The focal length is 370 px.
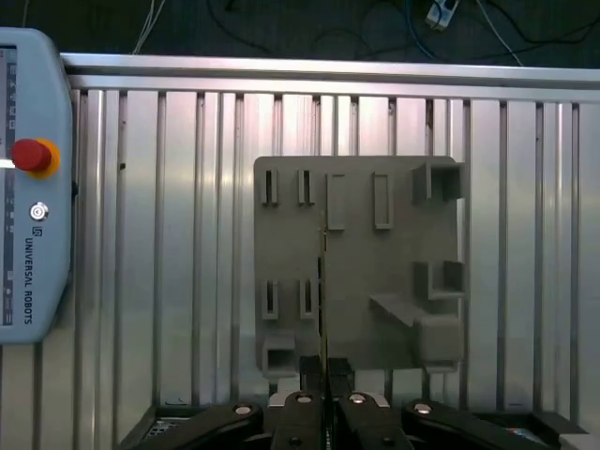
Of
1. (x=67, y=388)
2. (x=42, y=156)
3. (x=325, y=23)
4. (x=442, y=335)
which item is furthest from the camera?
(x=325, y=23)

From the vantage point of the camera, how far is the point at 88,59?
375mm

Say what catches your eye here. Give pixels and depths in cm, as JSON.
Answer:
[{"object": "red button", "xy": [28, 155], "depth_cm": 32.1}, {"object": "grey pendant", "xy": [32, 187], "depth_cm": 34.0}, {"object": "grey plate", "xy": [395, 253], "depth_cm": 37.6}]

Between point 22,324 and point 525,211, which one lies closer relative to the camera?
point 22,324

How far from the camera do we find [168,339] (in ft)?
1.229

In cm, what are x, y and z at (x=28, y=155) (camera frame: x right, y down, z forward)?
(-23.6, -6.6, 32.1)

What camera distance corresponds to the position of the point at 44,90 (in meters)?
0.342

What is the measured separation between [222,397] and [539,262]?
35.8cm

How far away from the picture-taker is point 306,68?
38.3cm

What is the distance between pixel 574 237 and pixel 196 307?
1.320 feet

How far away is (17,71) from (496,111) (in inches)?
18.64

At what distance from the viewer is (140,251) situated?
1.231ft

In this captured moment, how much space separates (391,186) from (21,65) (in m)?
0.367

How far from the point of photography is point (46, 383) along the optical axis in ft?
1.213

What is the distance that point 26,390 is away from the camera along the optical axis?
1.210ft

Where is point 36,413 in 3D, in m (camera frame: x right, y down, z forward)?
(-0.266, 0.186, 0.372)

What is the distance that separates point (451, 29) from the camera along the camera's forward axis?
120.9cm
